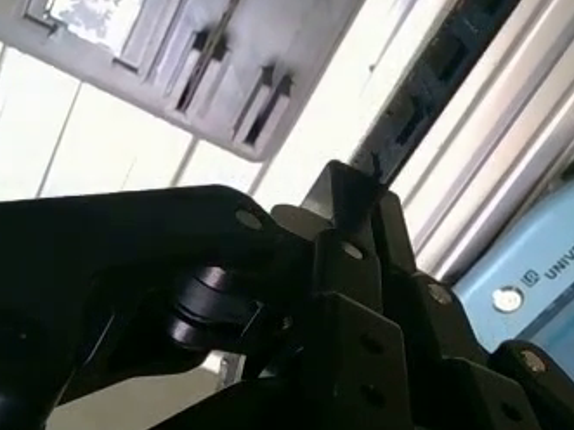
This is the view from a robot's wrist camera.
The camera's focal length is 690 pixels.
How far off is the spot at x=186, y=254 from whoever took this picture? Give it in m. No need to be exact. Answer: 0.10 m
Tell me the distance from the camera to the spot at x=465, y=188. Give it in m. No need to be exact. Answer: 0.38 m
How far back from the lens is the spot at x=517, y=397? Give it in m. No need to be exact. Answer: 0.09 m
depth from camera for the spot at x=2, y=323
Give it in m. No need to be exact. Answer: 0.07 m
